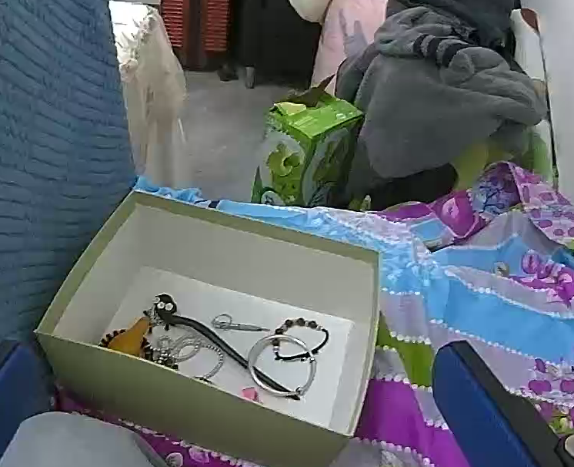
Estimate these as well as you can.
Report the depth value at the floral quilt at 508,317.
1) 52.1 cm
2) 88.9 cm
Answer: 1
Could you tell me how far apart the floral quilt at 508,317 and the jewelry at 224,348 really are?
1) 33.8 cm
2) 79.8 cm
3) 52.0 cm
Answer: 1
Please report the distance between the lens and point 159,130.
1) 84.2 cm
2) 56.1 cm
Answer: 1
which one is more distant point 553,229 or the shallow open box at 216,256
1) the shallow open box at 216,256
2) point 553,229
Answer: 2
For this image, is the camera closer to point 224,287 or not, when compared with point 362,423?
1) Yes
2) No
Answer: 2
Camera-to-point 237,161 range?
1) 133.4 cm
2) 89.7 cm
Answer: 1
